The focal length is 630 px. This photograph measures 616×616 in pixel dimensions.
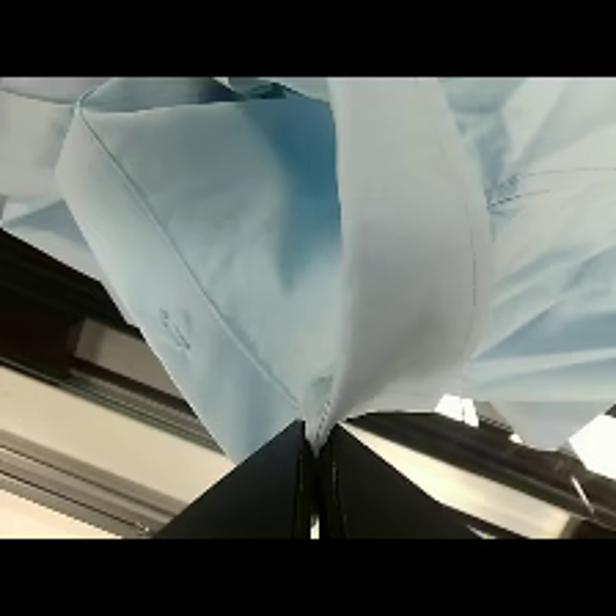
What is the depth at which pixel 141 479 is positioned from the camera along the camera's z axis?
36.8cm

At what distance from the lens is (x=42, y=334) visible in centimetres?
35.4

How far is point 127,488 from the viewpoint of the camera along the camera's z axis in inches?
14.56

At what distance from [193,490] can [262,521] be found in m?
0.272

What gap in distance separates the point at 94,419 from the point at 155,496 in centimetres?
5.7

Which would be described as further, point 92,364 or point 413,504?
point 92,364

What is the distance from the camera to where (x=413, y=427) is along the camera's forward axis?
35.0cm

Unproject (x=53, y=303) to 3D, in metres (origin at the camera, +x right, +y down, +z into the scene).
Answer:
(-0.119, -0.021, 0.348)

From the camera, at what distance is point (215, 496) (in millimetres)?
117

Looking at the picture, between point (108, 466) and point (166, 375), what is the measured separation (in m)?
0.066

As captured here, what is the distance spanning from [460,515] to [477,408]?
6.4 cm

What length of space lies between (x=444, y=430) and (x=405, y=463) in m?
0.028

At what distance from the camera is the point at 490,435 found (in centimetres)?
35.2

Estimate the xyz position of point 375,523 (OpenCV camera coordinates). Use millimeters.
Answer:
(18, 31, 108)

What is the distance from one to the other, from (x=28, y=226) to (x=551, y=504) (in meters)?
0.314

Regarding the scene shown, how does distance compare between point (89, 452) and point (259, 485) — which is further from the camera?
point (89, 452)

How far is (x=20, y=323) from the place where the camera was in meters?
0.353

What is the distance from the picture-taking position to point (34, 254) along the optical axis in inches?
13.38

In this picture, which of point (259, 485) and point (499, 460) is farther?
point (499, 460)

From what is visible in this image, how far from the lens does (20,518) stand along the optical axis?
383 millimetres

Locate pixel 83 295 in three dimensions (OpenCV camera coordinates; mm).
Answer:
(-101, -26, 345)
